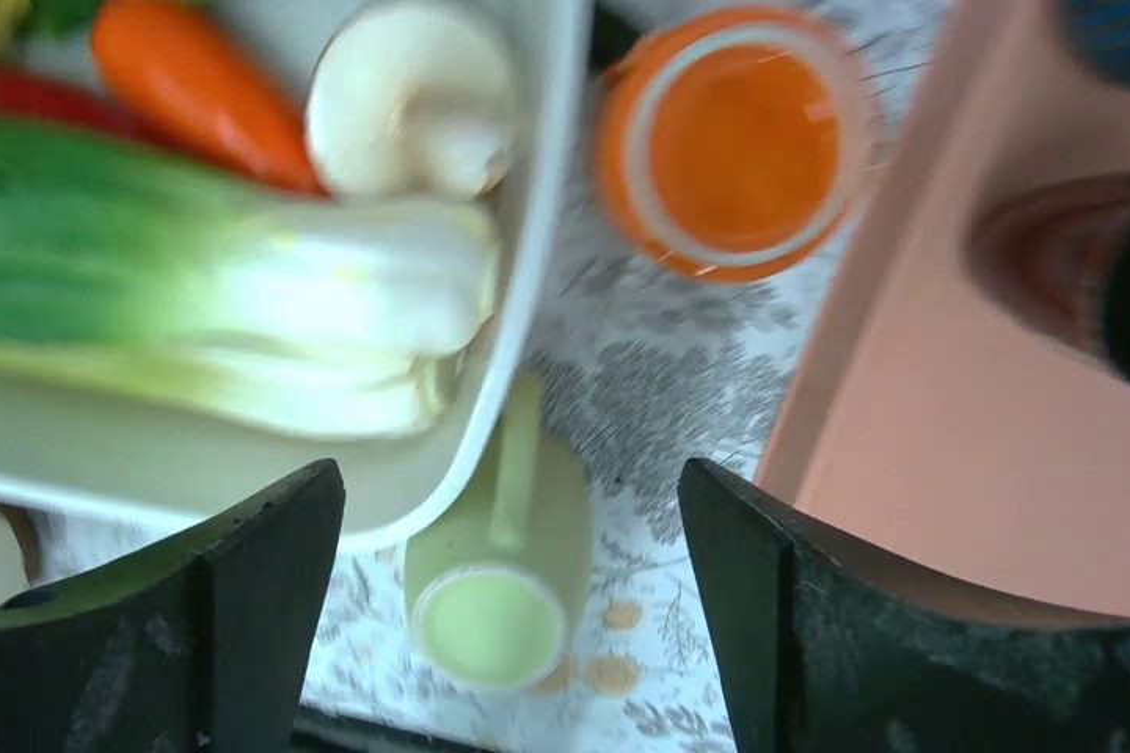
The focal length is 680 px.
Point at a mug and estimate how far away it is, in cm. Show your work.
Location: (499, 557)
Edges: (456, 502), (588, 589)
Span in pixels = √((588 - 456)² + (589 - 502)²) = 158 px
Real span ≈ 6.0 cm
Distance = focal length × real span / span in pixels = 680 × 6.0 / 158 = 25.8 cm
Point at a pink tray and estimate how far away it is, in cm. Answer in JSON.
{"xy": [962, 446], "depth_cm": 30.3}
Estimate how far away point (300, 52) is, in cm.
27.4
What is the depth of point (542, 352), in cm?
31.6
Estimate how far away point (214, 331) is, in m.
0.247
